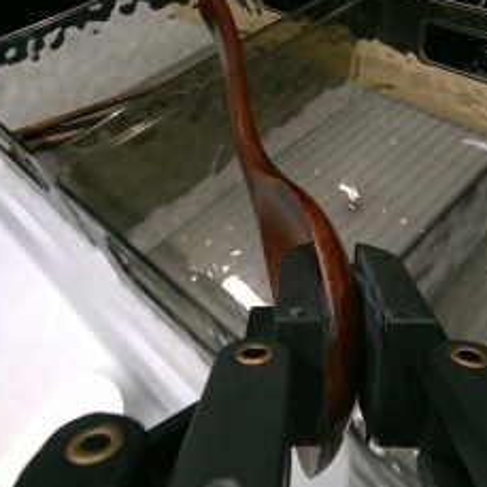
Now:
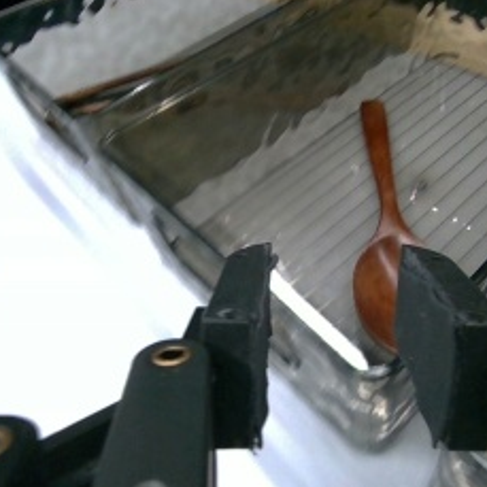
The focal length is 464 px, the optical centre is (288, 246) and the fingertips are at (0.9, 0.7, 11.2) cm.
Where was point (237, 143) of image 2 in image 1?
[187, 171]
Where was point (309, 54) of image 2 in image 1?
[253, 89]
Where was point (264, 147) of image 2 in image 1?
[213, 174]
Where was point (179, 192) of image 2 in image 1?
[134, 218]
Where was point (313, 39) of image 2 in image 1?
[256, 76]
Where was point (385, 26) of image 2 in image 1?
[326, 61]
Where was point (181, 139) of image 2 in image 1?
[135, 169]
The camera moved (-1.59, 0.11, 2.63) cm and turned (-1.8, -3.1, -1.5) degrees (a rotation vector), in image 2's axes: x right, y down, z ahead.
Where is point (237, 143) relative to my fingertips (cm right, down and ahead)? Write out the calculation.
Same point in image 1: (187, 171)
Lens distortion: small
Without the rotation = (187, 171) rotated by (1.8, 3.1, 1.5) degrees = (215, 155)
Disparity in x = 215 − 237 = -22 px
Pixels from centre = 215 − 288 = -73 px
Depth = (focal length × move right − pixels from centre × move ahead) ÷ disparity = (464 × (-1.59) − (-73) × 2.63) ÷ (-22) = (-737.76 − (-191.99)) ÷ (-22) = -545.77 ÷ (-22) = 24.8 cm
Right of the camera = (x − centre x) × depth ÷ focal length = (237 − 288) × 24.8 ÷ 464 = -2.7 cm
Down from the camera = (y − centre y) × depth ÷ focal length = (143 − 246) × 24.8 ÷ 464 = -5.5 cm
From the fingertips = (right, down, depth) − fingertips = (-2.7, -5.5, 24.8) − (0.9, 0.7, 11.2) = (-3.6, -6.2, 13.6) cm
Would the fingertips close on that exact spot? no
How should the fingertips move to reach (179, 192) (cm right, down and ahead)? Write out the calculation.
Same point in image 1: (134, 218)
Lens distortion: small
Without the rotation = (134, 218) rotated by (1.8, 3.1, 1.5) degrees = (162, 200)
Disparity in x = 162 − 179 = -17 px
Pixels from centre = 162 − 288 = -126 px
Depth = (focal length × move right − pixels from centre × move ahead) ÷ disparity = (464 × (-1.59) − (-126) × 2.63) ÷ (-17) = (-737.76 − (-331.38)) ÷ (-17) = -406.38 ÷ (-17) = 23.9 cm
Right of the camera = (x − centre x) × depth ÷ focal length = (179 − 288) × 23.9 ÷ 464 = -5.6 cm
Down from the camera = (y − centre y) × depth ÷ focal length = (192 − 246) × 23.9 ÷ 464 = -2.8 cm
From the fingertips = (right, down, depth) − fingertips = (-5.6, -2.8, 23.9) − (0.9, 0.7, 11.2) = (-6.5, -3.5, 12.7) cm
Would the fingertips close on that exact spot? no
